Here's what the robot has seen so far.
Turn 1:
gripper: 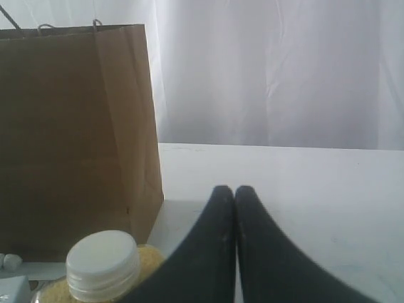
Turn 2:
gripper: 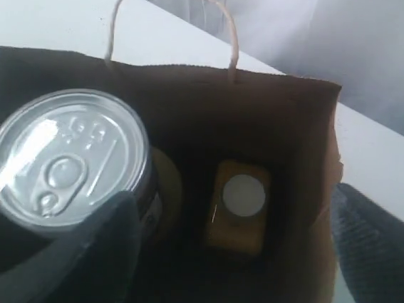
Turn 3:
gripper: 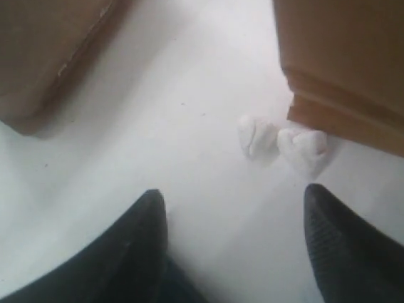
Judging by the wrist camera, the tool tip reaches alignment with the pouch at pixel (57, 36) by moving up.
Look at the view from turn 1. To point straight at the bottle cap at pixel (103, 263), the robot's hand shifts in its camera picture down.
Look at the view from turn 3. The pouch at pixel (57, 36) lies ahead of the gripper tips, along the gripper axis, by 8.6 centimetres.
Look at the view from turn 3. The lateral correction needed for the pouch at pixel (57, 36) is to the left.
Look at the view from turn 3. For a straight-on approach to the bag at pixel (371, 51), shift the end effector 3.4 centimetres to the right and 5.9 centimetres up.
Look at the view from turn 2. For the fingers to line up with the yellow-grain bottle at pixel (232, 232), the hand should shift 0.4 centimetres to the right.
